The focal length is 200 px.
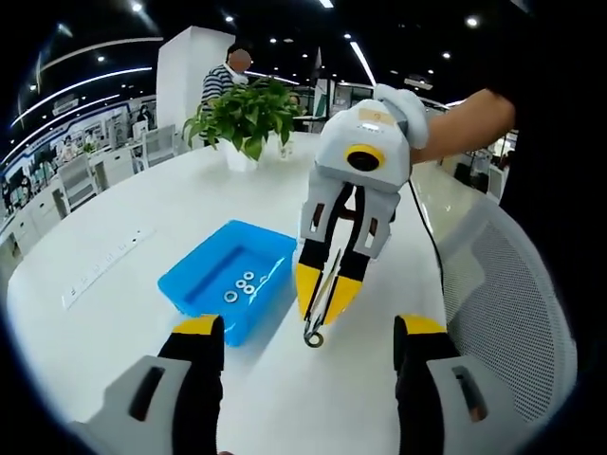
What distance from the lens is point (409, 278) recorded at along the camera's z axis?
30.1 centimetres

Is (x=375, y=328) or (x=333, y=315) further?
(x=375, y=328)

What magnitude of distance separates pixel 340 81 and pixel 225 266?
21.782 feet

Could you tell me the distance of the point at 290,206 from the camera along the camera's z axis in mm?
477

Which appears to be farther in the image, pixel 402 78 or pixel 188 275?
pixel 402 78

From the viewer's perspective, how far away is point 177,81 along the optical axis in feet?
6.257

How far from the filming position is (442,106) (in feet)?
14.083

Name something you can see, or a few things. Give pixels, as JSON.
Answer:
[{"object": "lone washer", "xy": [313, 337]}]

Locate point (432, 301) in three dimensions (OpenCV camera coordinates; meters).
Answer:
(0.195, 0.116, 0.258)

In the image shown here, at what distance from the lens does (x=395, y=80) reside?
4.217 meters

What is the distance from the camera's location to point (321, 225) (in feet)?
0.561

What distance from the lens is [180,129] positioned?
2.325 meters

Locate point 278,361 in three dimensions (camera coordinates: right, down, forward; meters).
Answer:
(-0.032, 0.146, 0.183)

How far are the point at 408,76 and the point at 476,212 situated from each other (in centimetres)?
583.4

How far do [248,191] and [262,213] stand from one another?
13.4 centimetres

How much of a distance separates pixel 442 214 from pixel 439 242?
8.684 feet

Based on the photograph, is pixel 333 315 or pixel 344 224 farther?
pixel 344 224

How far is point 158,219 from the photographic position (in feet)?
1.270
